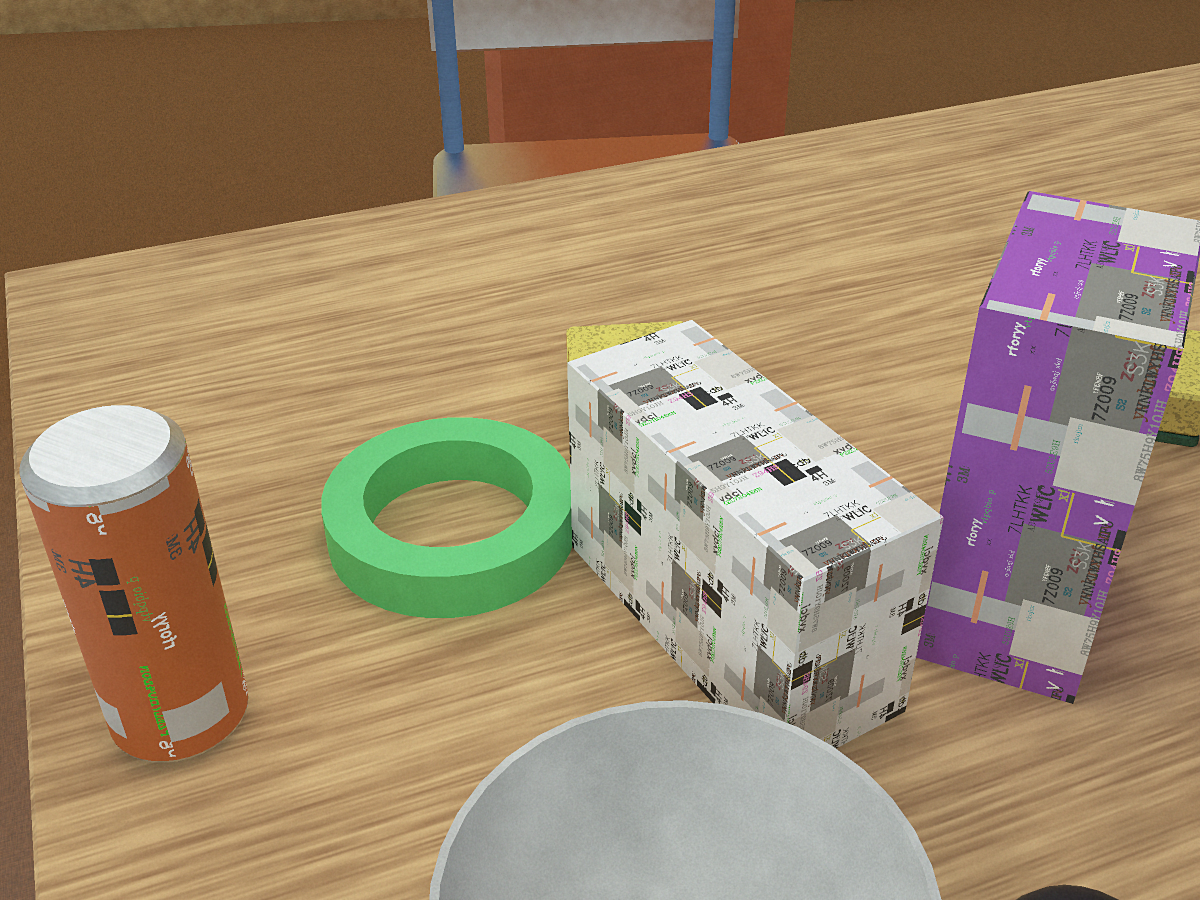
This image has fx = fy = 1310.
lens-to-surface at column 648, row 521 distance (cm): 52
lens-to-can near column 138, row 578 distance (cm): 44
lens-to-box near column 748, row 534 distance (cm): 45
lens-to-surface at column 182, row 451 distance (cm): 44
lens-to-surface at column 517, row 751 distance (cm): 45
lens-to-surface at column 844, row 379 distance (cm): 70
the surface at column 273, row 21 depth from viewpoint (cm): 361
the surface at column 576, row 731 distance from viewpoint (cm): 46
